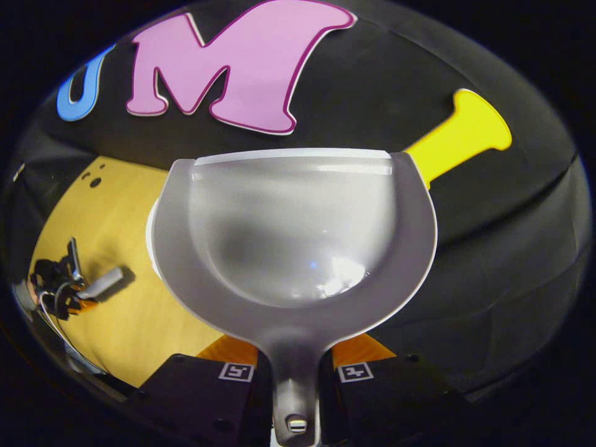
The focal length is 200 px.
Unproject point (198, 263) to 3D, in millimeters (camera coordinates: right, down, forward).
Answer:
(-73, 33, 132)

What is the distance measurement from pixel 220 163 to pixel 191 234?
0.07 metres

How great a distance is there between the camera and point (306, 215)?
0.486ft

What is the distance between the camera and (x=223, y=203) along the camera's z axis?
151 mm

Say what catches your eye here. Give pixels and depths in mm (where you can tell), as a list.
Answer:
- broom (102, 284)
- grey dustpan (292, 241): 145 mm
- table (125, 316)

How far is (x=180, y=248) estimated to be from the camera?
12.4 centimetres

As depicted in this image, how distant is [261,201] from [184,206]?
0.07 meters

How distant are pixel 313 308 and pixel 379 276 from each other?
0.173ft

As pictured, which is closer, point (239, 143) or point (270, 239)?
point (270, 239)

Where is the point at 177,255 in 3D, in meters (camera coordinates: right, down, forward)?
(-0.084, 0.025, 0.118)

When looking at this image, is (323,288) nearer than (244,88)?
Yes

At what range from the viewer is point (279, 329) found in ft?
0.35

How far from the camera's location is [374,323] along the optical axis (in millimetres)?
91

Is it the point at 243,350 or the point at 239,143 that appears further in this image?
the point at 239,143

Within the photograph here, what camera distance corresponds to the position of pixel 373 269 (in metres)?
0.14

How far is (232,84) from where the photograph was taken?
0.23 meters

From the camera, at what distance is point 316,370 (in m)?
0.07

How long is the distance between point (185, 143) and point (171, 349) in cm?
59.1
